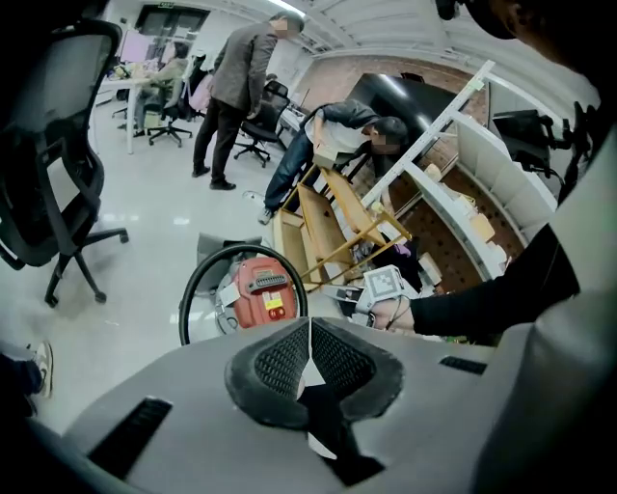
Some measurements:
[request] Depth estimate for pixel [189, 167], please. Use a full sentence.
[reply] Pixel [189, 167] sits 1.18 meters from the camera.
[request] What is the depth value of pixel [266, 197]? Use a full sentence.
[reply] The depth of pixel [266, 197] is 1.26 meters.
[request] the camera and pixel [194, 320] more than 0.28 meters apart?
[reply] yep
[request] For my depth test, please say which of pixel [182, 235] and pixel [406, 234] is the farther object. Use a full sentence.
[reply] Given pixel [182, 235] and pixel [406, 234], the farther one from the lens is pixel [182, 235].
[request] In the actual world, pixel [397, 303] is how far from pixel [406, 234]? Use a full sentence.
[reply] Taking depth into account, pixel [397, 303] and pixel [406, 234] are 0.48 meters apart.
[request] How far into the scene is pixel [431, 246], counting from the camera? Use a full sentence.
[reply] Measured from the camera, pixel [431, 246] is 1.09 meters away.
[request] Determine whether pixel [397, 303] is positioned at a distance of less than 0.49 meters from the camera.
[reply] yep
